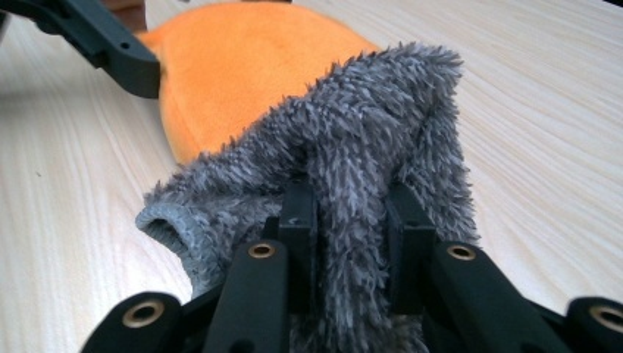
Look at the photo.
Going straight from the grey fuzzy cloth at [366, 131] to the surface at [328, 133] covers 1.0 cm.
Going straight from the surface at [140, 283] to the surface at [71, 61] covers 25.1 cm.
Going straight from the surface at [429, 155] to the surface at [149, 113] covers 23.0 cm.
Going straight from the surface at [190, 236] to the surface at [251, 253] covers 2.9 cm.
